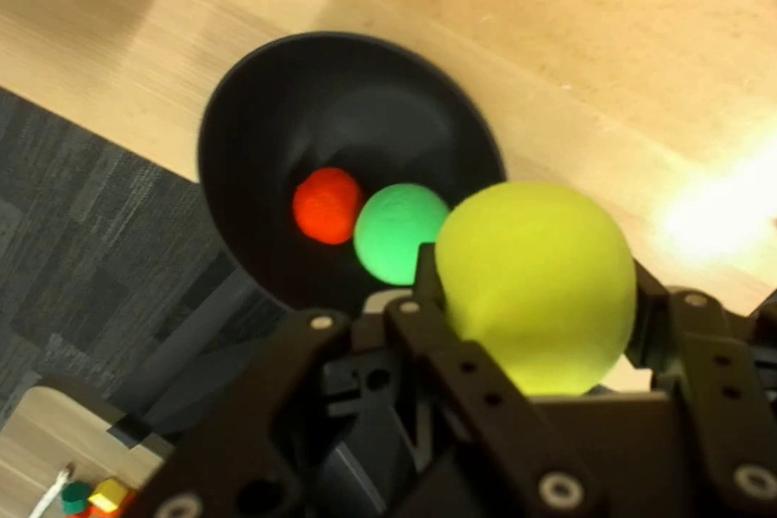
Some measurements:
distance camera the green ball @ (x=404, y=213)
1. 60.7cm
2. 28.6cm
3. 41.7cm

2

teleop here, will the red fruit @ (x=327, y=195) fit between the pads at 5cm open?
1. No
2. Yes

2

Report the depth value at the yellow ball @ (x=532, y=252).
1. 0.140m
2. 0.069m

1

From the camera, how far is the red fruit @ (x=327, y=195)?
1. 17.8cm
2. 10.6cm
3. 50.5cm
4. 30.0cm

4

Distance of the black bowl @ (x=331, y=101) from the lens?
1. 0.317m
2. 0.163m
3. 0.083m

1

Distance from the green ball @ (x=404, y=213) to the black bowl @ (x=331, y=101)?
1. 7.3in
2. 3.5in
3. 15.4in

2

